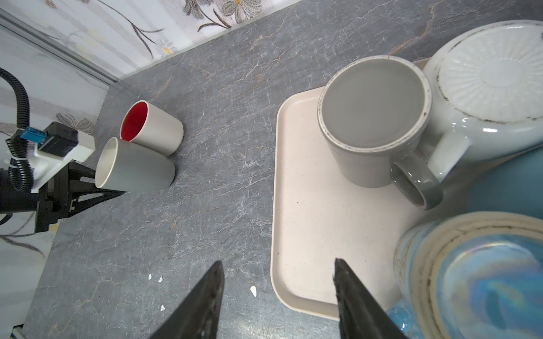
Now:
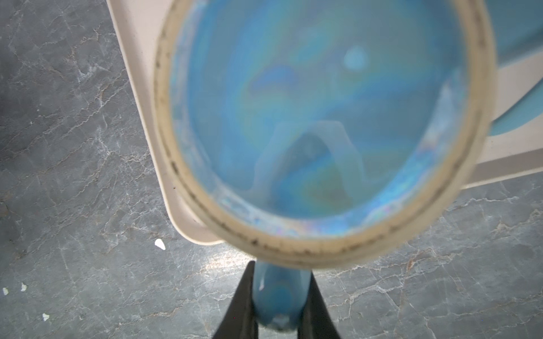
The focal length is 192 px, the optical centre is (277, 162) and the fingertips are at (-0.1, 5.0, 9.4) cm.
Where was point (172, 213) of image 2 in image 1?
[272, 273]
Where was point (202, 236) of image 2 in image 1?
[287, 299]
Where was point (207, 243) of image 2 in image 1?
[290, 306]
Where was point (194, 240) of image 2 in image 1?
[282, 300]
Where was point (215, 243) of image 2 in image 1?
[295, 310]
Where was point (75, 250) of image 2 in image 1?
[200, 269]
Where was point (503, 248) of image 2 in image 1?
out of view
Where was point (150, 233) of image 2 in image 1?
[250, 279]
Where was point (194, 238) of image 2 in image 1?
[282, 299]
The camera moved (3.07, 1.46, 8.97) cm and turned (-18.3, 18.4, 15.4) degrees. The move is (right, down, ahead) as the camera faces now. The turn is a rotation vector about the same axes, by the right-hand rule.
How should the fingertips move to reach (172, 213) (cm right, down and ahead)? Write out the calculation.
In image 1: (272, 273)
Lens distortion: small
Corrected for the turn = (272, 273) rotated by (18.3, -18.4, -15.4) degrees = (233, 210)
Shift in x = 233 − 172 = 61 px
Pixels from centre = 233 − 277 = -44 px
Depth = (focal length × move right − pixels from centre × move ahead) / shift = (192 × 3.07 − (-44) × 8.97) / 61 = (589.44 − (-394.68)) / 61 = 984.12 / 61 = 16.1 cm
Right of the camera ≈ -8.9 cm
Down from the camera ≈ 4.0 cm
From the fingertips = (right, down, depth) − fingertips = (-8.9, 4.0, 16.1) − (-0.1, 5.0, 9.4) = (-8.8, -1.0, 6.7) cm
Would the fingertips close on that exact spot? no
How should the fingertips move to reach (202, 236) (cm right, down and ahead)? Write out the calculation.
In image 1: (287, 299)
Lens distortion: small
Corrected for the turn = (287, 299) rotated by (18.3, -18.4, -15.4) degrees = (252, 224)
Shift in x = 252 − 202 = 50 px
Pixels from centre = 252 − 277 = -25 px
Depth = (focal length × move right − pixels from centre × move ahead) / shift = (192 × 3.07 − (-25) × 8.97) / 50 = (589.44 − (-224.25)) / 50 = 813.69 / 50 = 16.3 cm
Right of the camera ≈ -6.4 cm
Down from the camera ≈ 5.9 cm
From the fingertips = (right, down, depth) − fingertips = (-6.4, 5.9, 16.3) − (-0.1, 5.0, 9.4) = (-6.3, 0.9, 6.9) cm
Would the fingertips close on that exact spot? no
